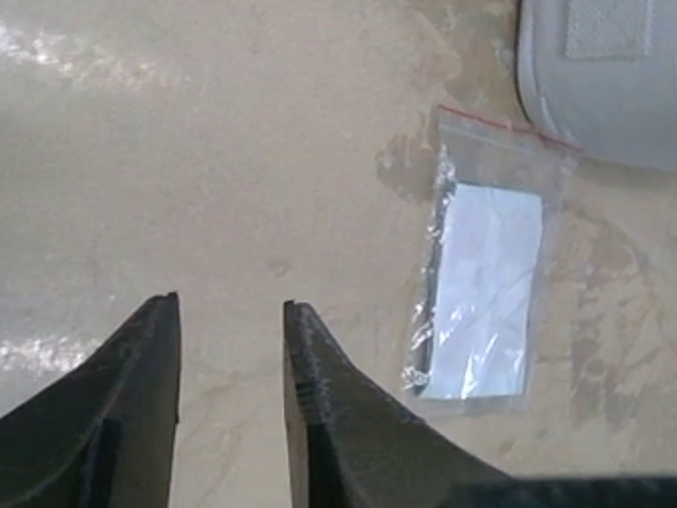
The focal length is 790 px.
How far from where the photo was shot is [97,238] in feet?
0.720

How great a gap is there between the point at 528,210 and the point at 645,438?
192mm

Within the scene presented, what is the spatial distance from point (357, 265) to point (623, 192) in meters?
0.193

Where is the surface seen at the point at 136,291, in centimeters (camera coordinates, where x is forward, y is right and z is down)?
(23.0, -6.0, 1.1)

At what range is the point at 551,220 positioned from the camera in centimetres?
37.4

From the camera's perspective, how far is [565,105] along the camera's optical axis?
1.085 feet

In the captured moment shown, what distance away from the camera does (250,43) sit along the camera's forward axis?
0.245m

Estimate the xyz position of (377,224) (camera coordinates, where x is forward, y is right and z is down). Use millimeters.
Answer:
(297, 14, -11)

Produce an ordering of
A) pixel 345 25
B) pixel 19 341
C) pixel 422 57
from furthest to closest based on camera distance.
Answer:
pixel 422 57
pixel 345 25
pixel 19 341

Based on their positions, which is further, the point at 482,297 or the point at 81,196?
the point at 482,297

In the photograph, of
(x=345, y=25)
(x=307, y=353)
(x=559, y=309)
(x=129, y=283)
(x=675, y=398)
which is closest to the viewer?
(x=307, y=353)

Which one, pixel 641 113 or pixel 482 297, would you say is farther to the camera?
pixel 482 297

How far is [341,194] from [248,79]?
0.057m

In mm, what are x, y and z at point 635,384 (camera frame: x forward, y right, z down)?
(453, 162, 70)

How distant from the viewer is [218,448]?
0.260 metres

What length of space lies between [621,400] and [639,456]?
0.046m

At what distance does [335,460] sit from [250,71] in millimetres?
188

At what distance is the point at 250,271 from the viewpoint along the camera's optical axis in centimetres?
25.8

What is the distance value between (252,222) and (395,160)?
0.070 meters

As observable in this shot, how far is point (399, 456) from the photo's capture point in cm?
7.9

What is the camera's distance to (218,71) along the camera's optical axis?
0.783ft

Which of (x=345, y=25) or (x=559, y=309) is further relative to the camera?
(x=559, y=309)

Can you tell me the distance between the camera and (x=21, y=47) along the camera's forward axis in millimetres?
196
